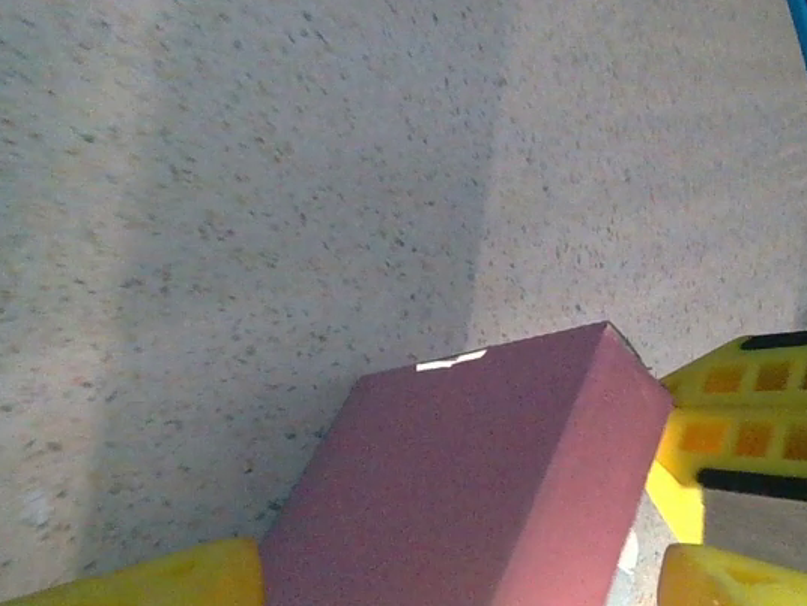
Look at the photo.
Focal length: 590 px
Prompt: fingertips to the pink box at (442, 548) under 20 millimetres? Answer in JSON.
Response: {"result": false}

